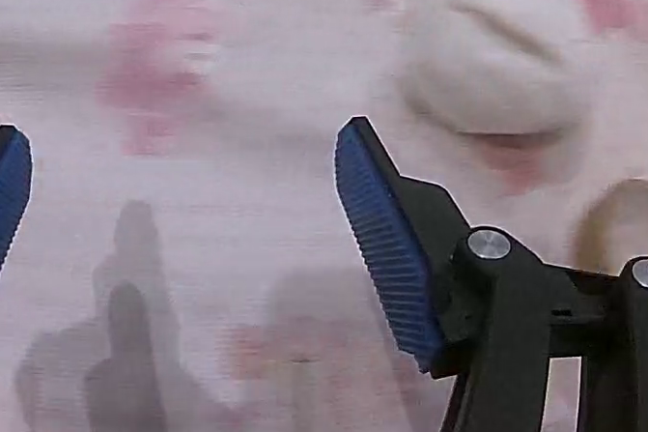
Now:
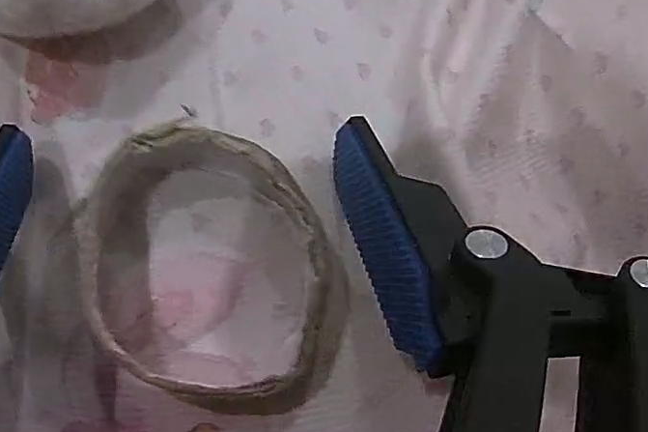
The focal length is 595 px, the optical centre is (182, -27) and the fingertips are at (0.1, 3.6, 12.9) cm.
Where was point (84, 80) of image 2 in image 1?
[534, 162]
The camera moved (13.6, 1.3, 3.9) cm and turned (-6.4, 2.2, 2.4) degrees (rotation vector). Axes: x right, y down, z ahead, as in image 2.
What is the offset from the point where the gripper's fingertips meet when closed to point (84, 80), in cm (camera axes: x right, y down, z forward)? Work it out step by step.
Same point in image 1: (534, 162)
Lens distortion: too large to triangulate
Depth ≈ 13.7 cm
Right of the camera = (x - centre x) · depth / focal length = (84 - 182) · 13.7 / 595 = -2.3 cm
Down from the camera = (y - centre y) · depth / focal length = (80 - (-27)) · 13.7 / 595 = 2.5 cm
Offset = (right, down, depth) - fingertips = (-2.3, 2.5, 13.7) - (0.1, 3.6, 12.9) = (-2.4, -1.1, 0.8) cm
Between the fingers? maybe
